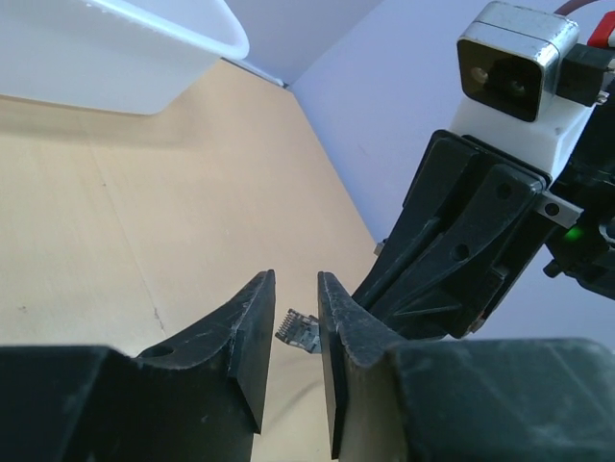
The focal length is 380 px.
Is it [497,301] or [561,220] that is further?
[497,301]

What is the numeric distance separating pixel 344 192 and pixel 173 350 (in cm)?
81.4

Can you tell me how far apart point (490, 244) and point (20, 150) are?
1.202 feet

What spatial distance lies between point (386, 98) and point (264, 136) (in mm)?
325

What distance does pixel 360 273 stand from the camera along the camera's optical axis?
71.8cm

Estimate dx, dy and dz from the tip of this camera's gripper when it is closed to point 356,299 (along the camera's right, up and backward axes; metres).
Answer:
(0.028, -0.015, -0.035)

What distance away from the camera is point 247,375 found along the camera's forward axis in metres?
0.09

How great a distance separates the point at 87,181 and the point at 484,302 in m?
0.35

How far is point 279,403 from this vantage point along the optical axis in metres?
0.40

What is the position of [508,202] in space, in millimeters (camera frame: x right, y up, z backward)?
(90, 15, -168)

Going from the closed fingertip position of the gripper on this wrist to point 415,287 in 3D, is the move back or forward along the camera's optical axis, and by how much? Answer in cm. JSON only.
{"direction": "forward", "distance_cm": 3.0}

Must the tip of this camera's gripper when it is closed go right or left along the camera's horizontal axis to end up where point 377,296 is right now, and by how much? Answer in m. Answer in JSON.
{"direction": "right", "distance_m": 0.039}

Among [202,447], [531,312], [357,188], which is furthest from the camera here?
[357,188]

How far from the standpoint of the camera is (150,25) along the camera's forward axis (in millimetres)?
302

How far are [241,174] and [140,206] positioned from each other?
205 millimetres

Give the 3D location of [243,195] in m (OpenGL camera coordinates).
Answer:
(-0.096, 0.058, -0.542)

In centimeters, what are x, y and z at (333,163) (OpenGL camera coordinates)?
(5.8, 17.8, -91.5)

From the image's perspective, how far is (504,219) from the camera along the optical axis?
0.556 feet

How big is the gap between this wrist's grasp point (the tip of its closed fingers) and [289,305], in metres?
0.35

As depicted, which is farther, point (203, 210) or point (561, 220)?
point (203, 210)

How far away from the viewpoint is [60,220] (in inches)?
12.24

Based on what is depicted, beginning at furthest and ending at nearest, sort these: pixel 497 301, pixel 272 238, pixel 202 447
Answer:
pixel 272 238 > pixel 497 301 > pixel 202 447

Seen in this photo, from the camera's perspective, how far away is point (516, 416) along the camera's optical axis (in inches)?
1.17

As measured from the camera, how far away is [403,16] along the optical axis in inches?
32.16

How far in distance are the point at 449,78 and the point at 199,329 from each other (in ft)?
2.75

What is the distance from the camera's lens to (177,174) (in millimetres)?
453

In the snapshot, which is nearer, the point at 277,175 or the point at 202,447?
the point at 202,447
